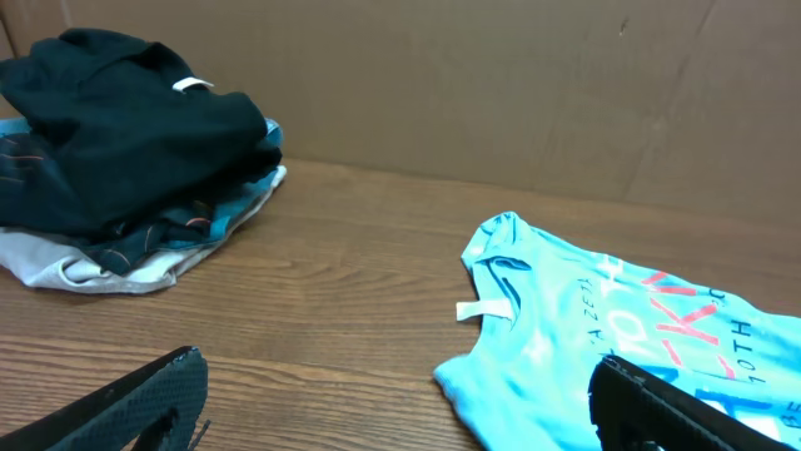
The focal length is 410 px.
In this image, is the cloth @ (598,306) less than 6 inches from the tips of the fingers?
No

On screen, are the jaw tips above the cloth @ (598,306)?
No

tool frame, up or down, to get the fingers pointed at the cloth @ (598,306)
Down

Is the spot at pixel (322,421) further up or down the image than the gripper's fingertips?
Down

